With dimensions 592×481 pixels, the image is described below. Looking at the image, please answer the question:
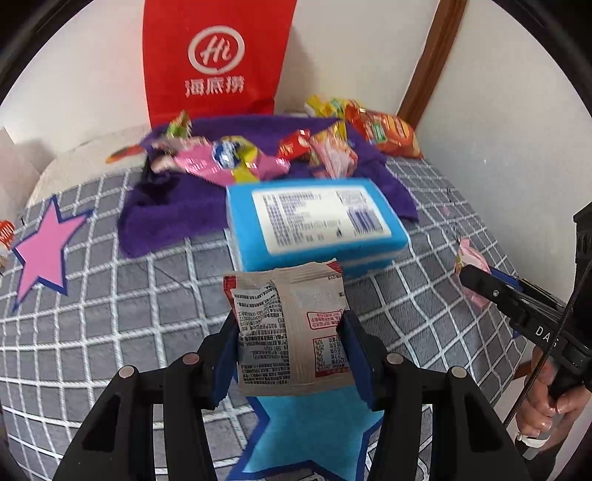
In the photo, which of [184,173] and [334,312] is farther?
[184,173]

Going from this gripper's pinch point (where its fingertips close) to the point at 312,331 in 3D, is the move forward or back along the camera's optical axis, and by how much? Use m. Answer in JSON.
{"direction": "back", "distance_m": 0.026}

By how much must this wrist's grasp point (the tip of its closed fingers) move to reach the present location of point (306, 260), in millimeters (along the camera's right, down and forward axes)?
(11, -32, 33)

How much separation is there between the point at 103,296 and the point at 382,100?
0.764 m

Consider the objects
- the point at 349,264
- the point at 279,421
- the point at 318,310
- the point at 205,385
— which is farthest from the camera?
the point at 349,264

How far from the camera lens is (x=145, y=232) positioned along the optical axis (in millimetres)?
187

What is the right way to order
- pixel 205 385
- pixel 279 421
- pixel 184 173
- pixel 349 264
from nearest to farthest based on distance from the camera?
pixel 205 385, pixel 279 421, pixel 349 264, pixel 184 173

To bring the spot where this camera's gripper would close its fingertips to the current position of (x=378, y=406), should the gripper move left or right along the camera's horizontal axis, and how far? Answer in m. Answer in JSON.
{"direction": "right", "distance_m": 0.030}

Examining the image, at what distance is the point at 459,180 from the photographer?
496 millimetres

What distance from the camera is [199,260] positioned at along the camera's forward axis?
0.668 feet

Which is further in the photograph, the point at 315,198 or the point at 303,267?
the point at 315,198

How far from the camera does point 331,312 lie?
0.111 metres

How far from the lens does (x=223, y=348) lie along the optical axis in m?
0.082

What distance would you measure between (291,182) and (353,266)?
94 millimetres

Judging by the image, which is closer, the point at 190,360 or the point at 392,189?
the point at 190,360

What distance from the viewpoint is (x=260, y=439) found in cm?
12.5

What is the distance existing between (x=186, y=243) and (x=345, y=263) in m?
0.153

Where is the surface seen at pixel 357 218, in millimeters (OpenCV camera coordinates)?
(57, -33, 189)

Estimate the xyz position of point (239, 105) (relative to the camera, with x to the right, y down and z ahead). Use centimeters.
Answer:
(-8.9, -25.6, 31.7)

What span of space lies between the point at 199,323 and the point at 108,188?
0.235 m

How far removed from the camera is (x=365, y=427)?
5.54 inches

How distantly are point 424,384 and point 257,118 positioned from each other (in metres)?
0.393

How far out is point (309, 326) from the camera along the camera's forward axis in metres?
0.105

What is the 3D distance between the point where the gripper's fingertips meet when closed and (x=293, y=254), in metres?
0.046

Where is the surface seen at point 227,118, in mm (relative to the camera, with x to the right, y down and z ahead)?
(-102, -221, 307)

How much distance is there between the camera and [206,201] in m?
0.200

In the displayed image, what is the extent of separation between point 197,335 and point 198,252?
0.081m
